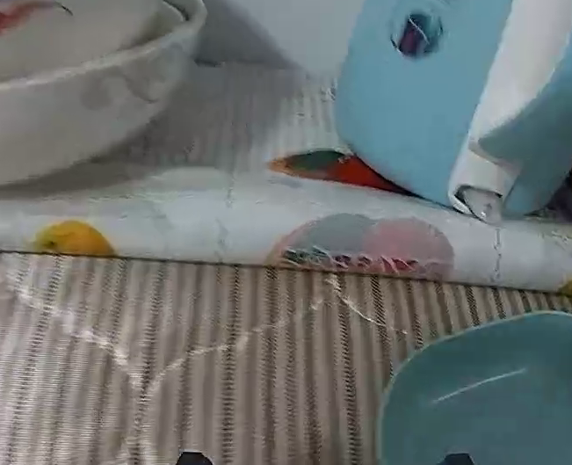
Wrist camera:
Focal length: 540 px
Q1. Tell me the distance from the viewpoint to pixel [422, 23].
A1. around 0.23 metres

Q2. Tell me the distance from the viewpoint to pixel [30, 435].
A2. around 0.17 metres

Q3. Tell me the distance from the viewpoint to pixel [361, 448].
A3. around 0.19 metres

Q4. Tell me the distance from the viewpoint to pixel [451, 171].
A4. around 0.25 metres

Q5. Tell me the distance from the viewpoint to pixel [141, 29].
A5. around 0.23 metres

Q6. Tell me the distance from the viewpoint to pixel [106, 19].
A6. around 0.20 metres

